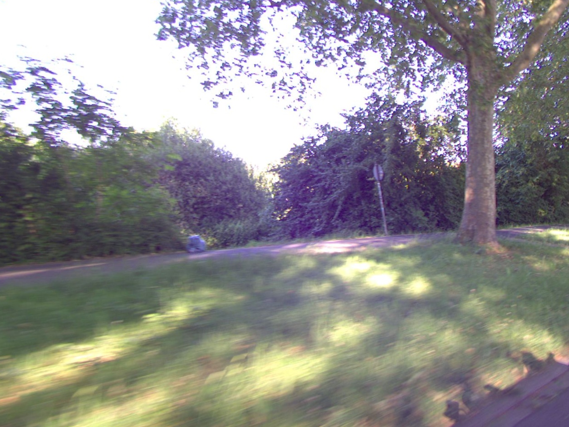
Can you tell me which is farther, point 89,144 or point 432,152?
point 432,152

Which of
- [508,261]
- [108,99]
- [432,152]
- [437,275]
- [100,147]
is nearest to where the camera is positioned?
[437,275]

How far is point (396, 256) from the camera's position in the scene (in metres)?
9.50

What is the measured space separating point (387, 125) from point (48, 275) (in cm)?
1843

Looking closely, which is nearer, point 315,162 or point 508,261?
point 508,261

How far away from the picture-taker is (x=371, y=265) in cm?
811

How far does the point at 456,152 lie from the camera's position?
2199cm

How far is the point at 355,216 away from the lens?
20.0m

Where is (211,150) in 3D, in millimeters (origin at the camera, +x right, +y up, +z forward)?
(-4337, 3629, 26898)

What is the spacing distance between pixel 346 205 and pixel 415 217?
3149mm

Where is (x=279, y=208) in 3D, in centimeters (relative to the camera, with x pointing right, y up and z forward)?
(-22, 22, 2280)

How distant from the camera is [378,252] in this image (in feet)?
32.8

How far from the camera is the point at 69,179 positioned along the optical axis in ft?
38.5

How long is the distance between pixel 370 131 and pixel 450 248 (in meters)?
13.3

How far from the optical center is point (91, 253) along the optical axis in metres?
10.1

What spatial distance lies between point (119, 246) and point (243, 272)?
4432mm

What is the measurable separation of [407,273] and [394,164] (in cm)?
1250

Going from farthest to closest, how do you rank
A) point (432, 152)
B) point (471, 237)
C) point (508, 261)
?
point (432, 152), point (471, 237), point (508, 261)

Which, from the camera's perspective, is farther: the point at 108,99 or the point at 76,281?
the point at 108,99

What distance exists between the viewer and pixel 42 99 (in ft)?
33.3

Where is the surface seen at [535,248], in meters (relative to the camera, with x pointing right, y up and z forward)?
(6.72, -0.89, 12.02)

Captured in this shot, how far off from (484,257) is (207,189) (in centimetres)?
1595

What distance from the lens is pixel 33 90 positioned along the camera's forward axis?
10.3m
